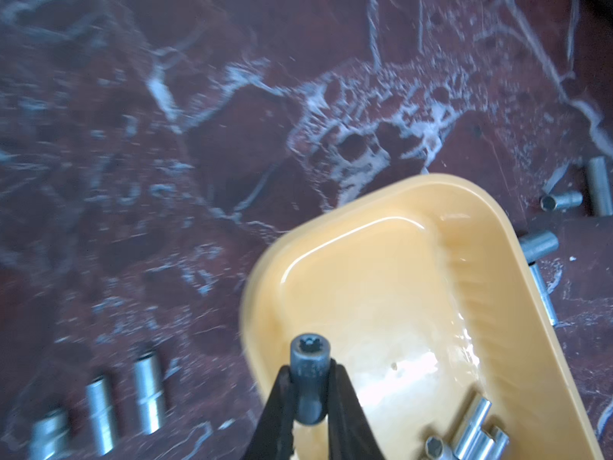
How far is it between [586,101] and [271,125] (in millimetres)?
283

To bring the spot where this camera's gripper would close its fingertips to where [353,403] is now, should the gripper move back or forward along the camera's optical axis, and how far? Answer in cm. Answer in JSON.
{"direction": "back", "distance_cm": 2.2}

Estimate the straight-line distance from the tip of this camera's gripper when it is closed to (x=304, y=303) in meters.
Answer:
0.106

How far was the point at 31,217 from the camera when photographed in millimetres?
195

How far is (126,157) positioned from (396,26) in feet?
0.796

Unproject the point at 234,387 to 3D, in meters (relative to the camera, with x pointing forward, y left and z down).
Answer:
(0.199, 0.055, 0.113)

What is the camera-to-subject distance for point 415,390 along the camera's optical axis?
20.4 cm

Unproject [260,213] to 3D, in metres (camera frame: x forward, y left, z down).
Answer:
(0.205, 0.036, -0.012)

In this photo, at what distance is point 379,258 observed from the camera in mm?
206

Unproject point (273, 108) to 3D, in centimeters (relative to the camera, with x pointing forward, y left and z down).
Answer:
(20.9, 2.6, -9.2)

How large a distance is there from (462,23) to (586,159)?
158 mm

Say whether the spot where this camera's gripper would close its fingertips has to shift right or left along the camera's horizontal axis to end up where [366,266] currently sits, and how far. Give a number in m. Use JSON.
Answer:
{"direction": "right", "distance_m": 0.046}

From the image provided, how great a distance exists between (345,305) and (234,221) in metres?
0.107

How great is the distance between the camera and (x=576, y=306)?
0.219 m

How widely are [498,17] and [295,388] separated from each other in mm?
317

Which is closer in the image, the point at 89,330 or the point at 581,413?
the point at 581,413

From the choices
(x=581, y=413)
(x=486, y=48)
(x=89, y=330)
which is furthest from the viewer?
(x=486, y=48)

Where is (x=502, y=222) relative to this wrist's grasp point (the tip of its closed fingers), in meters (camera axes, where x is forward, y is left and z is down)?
(0.050, -0.111, -0.054)

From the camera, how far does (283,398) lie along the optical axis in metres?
0.076

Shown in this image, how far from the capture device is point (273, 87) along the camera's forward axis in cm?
21.0

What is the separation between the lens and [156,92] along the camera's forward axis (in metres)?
0.204

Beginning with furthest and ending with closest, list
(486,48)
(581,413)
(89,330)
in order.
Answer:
(486,48) → (89,330) → (581,413)

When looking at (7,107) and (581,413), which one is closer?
(581,413)

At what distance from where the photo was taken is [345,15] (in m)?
0.216

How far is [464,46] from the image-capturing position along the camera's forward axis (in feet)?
0.727

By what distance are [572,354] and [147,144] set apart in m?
0.388
